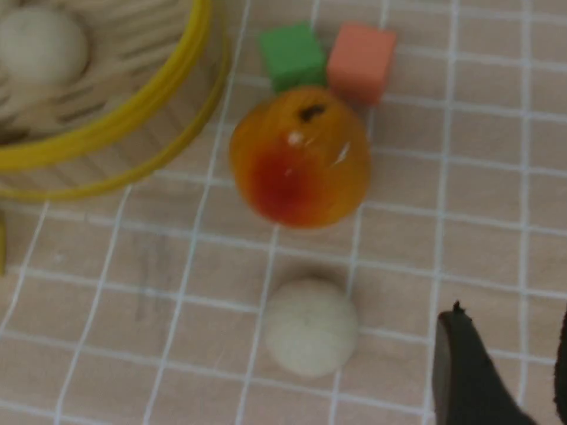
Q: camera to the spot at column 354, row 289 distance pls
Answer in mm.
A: 310 millimetres
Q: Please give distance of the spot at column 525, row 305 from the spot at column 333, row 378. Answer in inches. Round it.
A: 5 inches
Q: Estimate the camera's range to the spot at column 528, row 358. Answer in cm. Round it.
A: 29 centimetres
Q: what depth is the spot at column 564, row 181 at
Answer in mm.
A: 321 millimetres
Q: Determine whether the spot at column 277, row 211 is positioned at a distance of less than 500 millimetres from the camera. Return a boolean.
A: true
